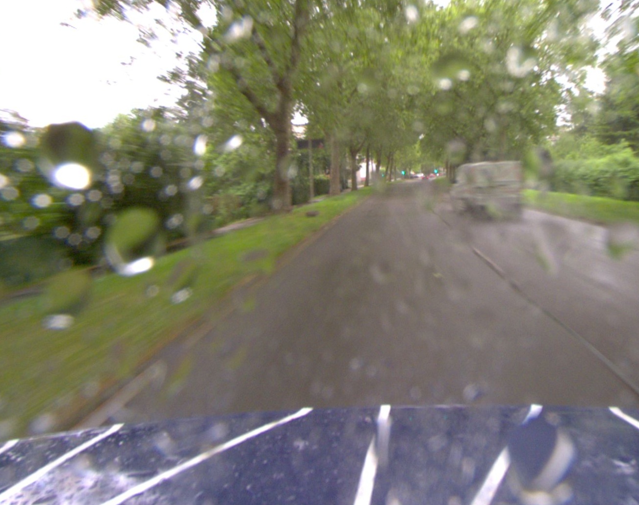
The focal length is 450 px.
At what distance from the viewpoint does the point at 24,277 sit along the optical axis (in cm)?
1508

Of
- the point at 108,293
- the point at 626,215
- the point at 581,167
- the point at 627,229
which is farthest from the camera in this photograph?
the point at 581,167

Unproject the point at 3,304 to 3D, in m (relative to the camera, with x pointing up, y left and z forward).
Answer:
(-1.08, 7.31, 12.23)

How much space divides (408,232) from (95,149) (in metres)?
11.8

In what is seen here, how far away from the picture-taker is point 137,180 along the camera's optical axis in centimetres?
1720

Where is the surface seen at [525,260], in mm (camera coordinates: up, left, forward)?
(-151, -3619, 7440)

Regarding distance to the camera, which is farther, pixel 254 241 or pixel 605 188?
pixel 605 188

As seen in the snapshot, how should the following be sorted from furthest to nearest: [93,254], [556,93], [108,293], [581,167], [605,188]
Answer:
[556,93], [581,167], [605,188], [93,254], [108,293]

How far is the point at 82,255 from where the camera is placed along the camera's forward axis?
16.8 metres

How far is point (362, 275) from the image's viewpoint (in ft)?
24.9

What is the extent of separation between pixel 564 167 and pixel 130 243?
30.5 meters

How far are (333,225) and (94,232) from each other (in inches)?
338

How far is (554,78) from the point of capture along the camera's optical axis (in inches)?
1244

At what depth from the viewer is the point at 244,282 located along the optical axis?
7261mm

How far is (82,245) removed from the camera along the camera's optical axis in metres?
16.9

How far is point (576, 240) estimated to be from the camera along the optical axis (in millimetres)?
8976

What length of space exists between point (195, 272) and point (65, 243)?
37.3ft

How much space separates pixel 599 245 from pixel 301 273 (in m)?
6.02

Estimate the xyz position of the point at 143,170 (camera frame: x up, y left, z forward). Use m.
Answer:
(2.92, 5.88, 16.25)

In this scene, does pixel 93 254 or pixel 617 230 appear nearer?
pixel 617 230

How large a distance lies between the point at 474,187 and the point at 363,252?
508 cm

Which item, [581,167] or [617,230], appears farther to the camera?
[581,167]

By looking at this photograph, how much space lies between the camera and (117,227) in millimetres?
17639
